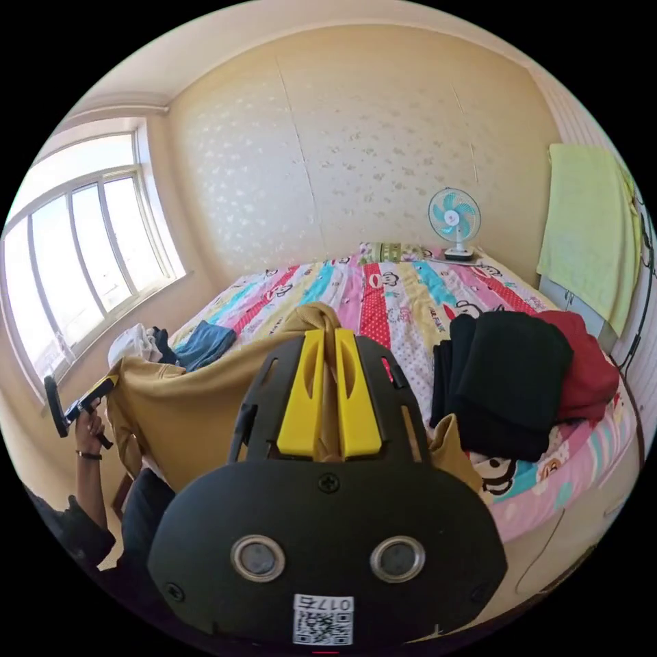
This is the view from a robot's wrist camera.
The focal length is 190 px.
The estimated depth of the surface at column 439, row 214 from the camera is 94.0 cm.
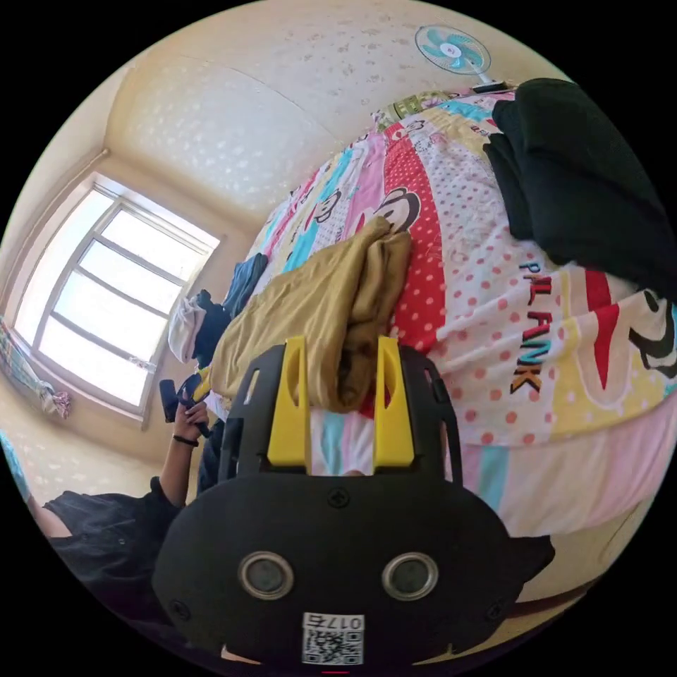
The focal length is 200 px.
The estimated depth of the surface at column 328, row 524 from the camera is 3.8 cm.
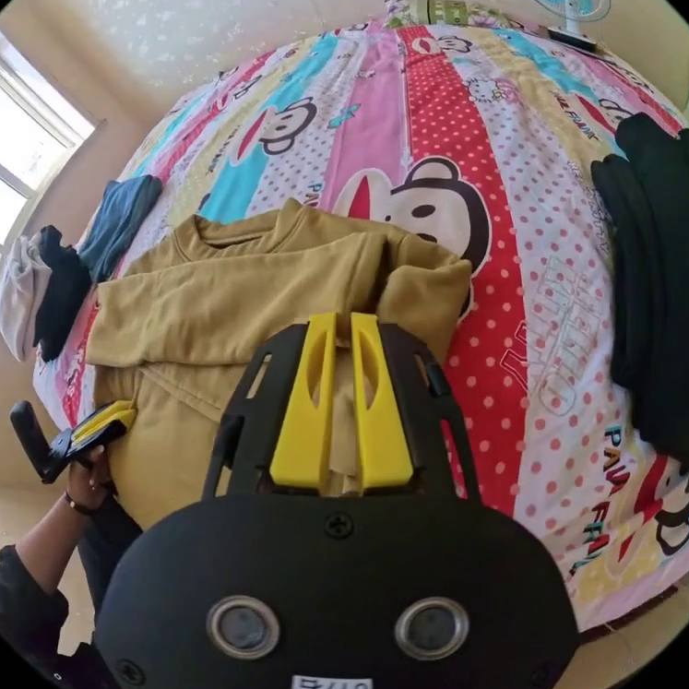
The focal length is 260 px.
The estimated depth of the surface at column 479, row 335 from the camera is 17.9 cm.
